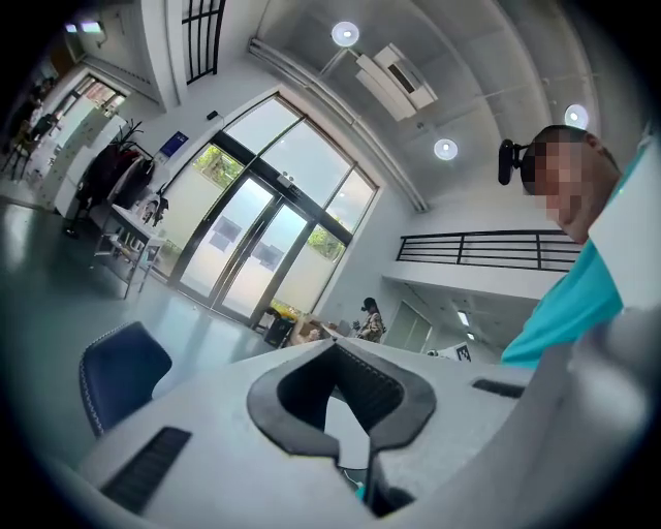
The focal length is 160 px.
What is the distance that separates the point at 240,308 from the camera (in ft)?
8.424

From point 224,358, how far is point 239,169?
307.0cm

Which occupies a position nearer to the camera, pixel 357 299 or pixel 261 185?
pixel 261 185

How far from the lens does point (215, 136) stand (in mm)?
2050

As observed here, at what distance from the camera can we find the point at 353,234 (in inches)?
145.11

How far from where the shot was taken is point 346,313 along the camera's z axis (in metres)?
3.345

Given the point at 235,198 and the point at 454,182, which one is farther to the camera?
the point at 454,182

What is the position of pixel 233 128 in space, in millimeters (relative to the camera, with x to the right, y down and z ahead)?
(-1967, -2670, 2244)

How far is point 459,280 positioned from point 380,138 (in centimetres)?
406.7

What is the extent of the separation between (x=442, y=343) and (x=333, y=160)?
7.904 m

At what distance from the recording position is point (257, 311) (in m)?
2.687

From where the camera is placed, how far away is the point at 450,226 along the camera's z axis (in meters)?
3.140

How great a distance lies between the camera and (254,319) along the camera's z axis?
104.43 inches

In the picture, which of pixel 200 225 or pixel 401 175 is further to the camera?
pixel 401 175

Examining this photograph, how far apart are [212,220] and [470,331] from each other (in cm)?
774.5

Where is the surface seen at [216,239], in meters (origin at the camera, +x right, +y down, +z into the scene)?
(-2.003, -0.380, 2.328)

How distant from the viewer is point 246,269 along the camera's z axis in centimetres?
261.2

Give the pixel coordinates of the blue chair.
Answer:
(120, 371)
